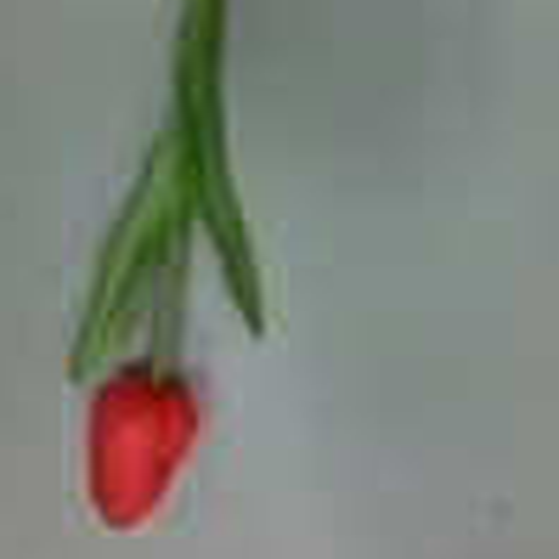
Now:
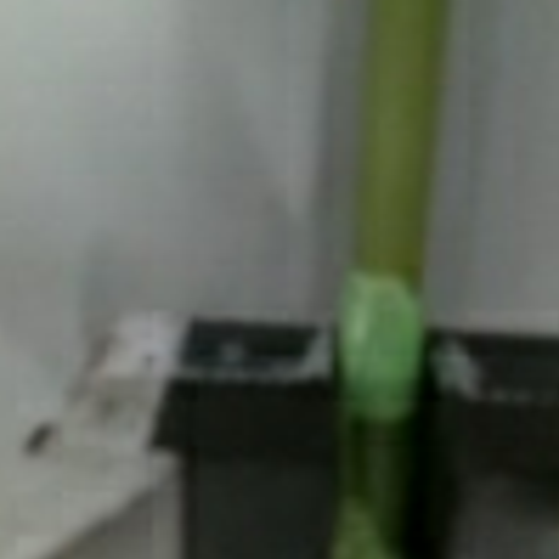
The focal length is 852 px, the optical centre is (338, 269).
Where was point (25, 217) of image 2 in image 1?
out of view
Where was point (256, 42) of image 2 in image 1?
out of view
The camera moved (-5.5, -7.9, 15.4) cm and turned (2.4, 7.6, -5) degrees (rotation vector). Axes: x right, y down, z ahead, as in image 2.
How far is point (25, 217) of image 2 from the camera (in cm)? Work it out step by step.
Match in image 1: out of view, so can't triangulate
Depth by eye ≈ 5.7 cm
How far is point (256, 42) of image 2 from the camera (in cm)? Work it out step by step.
Match in image 1: out of view, so can't triangulate
Depth by eye ≈ 5.4 cm
